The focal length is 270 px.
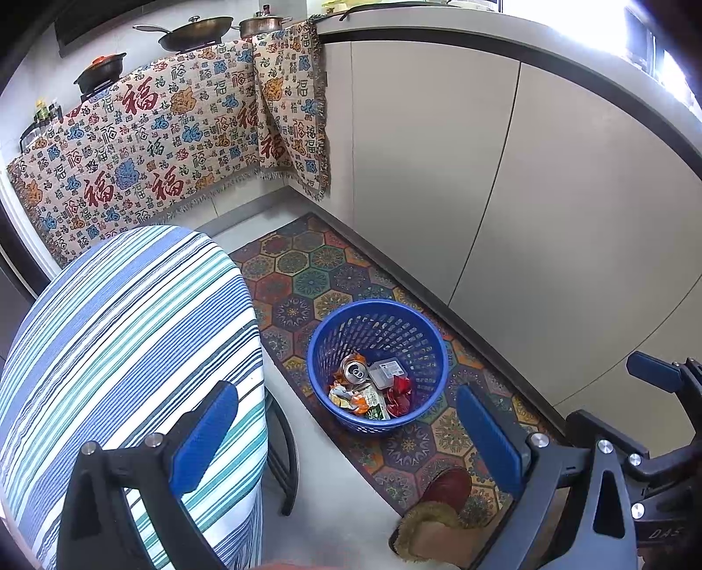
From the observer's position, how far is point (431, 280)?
702 millimetres

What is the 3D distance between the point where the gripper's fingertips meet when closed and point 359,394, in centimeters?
50.3

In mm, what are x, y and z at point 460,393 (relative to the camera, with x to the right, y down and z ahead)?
(53, 42, 112)

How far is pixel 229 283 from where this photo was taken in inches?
11.92

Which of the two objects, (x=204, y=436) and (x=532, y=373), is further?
(x=532, y=373)

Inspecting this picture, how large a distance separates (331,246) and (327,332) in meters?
0.544

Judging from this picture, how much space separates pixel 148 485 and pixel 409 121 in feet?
2.061

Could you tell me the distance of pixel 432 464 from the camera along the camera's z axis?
22.04 inches

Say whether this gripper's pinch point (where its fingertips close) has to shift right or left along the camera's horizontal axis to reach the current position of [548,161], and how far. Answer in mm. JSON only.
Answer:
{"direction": "right", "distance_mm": 316}

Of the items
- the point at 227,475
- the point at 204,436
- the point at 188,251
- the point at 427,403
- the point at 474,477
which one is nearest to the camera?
the point at 204,436

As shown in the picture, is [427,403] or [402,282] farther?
[402,282]

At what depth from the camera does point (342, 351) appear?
0.608 metres

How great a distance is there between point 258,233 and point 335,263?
376mm

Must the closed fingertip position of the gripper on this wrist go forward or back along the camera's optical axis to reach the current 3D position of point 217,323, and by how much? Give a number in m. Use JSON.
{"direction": "forward", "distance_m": 0.137}

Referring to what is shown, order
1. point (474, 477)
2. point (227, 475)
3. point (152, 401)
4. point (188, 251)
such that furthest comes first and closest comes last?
point (474, 477)
point (188, 251)
point (152, 401)
point (227, 475)

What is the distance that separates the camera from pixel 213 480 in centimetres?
17.2

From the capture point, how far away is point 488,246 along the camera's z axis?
48.9cm

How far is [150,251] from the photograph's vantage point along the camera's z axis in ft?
1.149

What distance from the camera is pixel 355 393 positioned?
60.1 centimetres

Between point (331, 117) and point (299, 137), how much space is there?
136 mm

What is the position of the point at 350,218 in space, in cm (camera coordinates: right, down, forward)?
(1.2, -27.7, 86.5)

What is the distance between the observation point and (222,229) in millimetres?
1053

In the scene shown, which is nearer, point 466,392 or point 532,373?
point 466,392

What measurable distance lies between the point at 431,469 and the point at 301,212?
1.080 metres

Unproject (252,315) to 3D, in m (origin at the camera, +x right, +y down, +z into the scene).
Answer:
(-0.101, 0.015, 0.277)

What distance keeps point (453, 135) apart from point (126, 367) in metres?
0.622

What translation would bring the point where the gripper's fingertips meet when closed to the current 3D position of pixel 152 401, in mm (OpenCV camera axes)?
(-196, 66, 78)
